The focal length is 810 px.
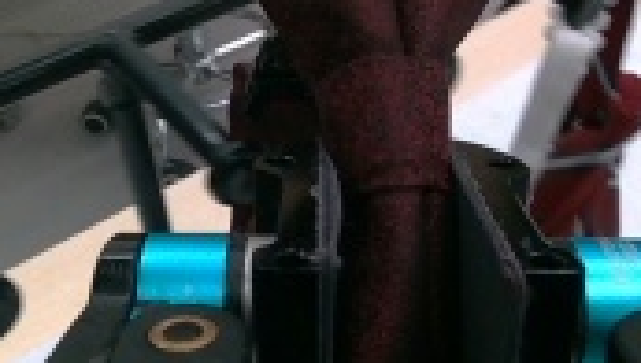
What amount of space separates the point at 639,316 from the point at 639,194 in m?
0.344

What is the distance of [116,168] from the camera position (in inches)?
56.54

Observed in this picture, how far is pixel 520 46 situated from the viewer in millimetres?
510

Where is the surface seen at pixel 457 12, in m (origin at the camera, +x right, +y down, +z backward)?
(0.015, -0.019, -0.090)

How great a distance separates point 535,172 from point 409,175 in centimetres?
16.8

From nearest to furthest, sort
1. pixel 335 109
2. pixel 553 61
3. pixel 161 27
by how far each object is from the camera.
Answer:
pixel 335 109, pixel 161 27, pixel 553 61

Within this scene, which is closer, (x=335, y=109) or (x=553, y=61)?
(x=335, y=109)

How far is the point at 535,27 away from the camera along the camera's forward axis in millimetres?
525

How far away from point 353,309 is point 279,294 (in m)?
0.014

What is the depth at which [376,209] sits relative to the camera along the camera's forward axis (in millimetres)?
84

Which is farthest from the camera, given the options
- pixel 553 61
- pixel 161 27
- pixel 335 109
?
pixel 553 61

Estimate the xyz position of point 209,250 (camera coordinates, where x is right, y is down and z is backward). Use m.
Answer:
(-0.012, 0.007, -0.085)

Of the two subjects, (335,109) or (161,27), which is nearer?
(335,109)

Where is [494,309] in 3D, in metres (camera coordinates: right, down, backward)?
(0.017, 0.012, -0.077)

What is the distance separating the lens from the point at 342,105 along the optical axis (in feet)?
0.276

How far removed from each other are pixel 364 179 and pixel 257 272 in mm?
15

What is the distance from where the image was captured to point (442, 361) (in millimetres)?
90

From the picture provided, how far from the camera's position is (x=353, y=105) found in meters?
0.083

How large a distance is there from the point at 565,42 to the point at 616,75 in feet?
0.108

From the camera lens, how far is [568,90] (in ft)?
0.733

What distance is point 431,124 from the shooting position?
8.4cm
